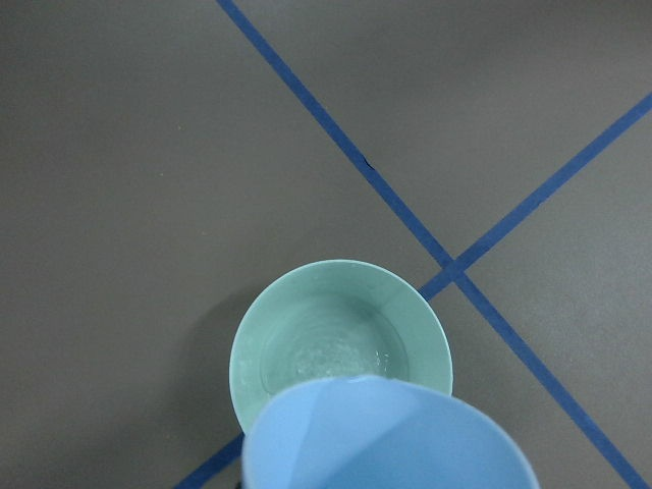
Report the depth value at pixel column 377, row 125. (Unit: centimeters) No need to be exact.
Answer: approximately 35cm
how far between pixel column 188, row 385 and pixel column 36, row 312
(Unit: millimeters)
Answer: approximately 108mm
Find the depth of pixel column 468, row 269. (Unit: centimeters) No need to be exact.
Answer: approximately 32cm
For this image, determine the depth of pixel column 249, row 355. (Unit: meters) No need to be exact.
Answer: approximately 0.27m
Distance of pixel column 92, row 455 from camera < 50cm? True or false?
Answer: true
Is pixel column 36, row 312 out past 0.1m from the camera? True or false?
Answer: true
